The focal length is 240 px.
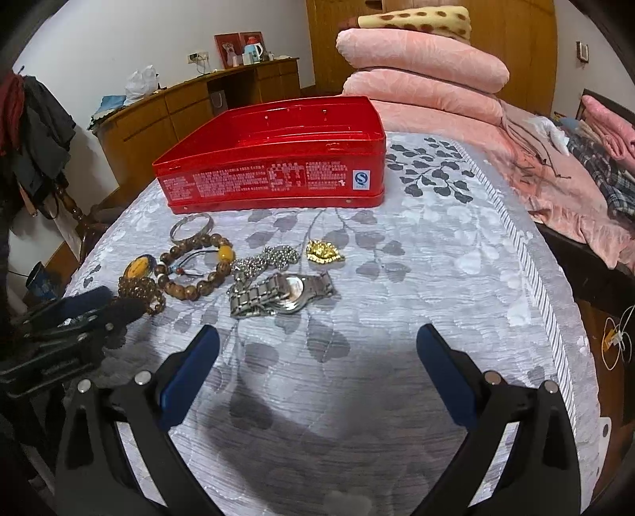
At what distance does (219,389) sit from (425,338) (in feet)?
0.38

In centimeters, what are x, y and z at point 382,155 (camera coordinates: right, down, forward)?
(5.3, -8.7, 18.5)

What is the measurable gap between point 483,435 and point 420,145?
379 millimetres

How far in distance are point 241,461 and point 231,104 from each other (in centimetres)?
237.9

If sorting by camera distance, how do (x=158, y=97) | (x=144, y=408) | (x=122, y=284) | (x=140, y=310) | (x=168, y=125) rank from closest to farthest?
(x=144, y=408)
(x=140, y=310)
(x=122, y=284)
(x=158, y=97)
(x=168, y=125)

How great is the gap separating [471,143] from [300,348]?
719mm

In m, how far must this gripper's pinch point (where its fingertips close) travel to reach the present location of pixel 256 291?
0.05

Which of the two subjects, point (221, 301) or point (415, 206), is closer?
point (221, 301)

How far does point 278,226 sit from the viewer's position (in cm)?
21.4

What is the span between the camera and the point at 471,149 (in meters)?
0.32

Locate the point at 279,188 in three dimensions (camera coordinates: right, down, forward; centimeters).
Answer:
(-3.6, -6.6, 21.6)

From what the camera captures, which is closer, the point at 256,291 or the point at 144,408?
the point at 144,408

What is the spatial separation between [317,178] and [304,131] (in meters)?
0.23

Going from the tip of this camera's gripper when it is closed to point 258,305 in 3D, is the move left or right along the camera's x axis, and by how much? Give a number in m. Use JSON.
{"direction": "left", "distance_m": 0.040}

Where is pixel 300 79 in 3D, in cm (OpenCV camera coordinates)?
(-27.6, -267.8, 286.4)

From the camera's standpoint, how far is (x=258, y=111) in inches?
13.81

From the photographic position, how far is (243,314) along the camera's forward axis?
0.501ft

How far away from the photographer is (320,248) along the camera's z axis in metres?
0.19

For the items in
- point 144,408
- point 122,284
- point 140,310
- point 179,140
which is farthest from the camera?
point 179,140

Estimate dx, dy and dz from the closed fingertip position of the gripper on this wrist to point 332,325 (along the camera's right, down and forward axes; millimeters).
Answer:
(7, 3, 17)

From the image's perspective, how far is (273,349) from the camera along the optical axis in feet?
0.46

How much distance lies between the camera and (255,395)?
11.9 centimetres

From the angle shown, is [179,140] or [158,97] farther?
[179,140]

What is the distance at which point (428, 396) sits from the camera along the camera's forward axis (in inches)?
4.28

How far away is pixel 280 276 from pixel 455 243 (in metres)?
0.14

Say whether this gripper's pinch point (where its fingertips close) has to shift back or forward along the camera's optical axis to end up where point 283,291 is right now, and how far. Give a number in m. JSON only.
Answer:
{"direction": "forward", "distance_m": 0.022}

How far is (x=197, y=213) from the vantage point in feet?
0.81
